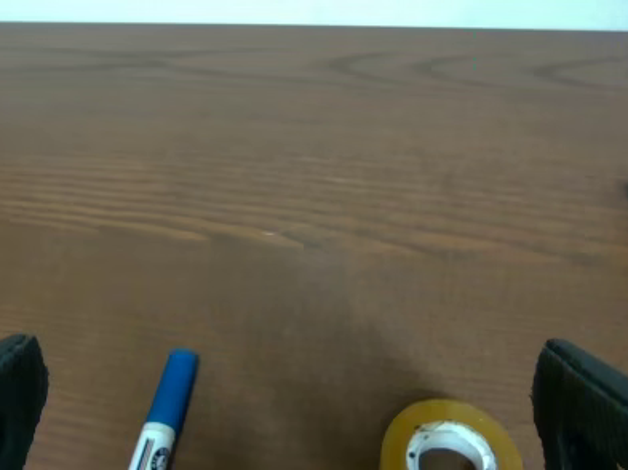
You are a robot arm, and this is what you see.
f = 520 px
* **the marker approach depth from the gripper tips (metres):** 0.091
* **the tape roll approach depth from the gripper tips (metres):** 0.081
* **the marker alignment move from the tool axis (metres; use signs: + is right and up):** [-0.051, -0.123]
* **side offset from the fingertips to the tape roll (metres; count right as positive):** 0.068
